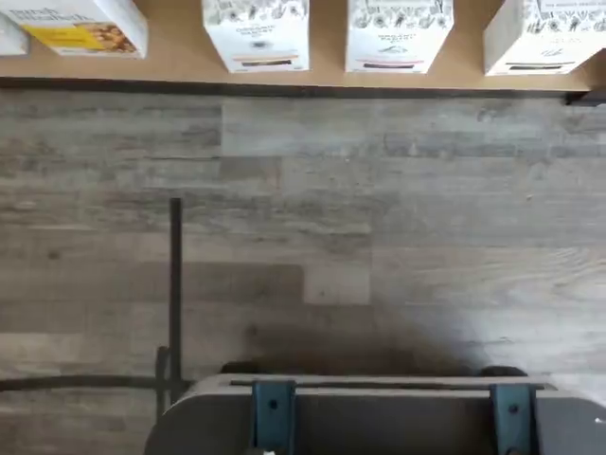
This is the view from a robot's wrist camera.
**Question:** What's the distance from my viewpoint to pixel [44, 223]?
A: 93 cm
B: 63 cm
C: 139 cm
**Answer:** A

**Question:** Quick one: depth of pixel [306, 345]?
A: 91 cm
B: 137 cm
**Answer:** A

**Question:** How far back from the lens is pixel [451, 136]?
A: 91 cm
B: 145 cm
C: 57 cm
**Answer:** A

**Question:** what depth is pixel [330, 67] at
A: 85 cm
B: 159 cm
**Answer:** A

